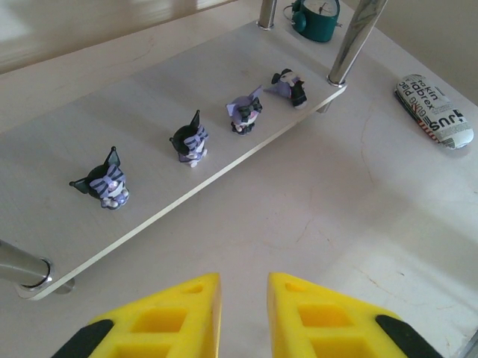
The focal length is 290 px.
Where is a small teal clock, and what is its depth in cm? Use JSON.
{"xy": [314, 16], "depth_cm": 56.0}
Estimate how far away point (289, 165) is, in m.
0.450
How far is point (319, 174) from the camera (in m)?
0.449
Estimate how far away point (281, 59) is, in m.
0.468
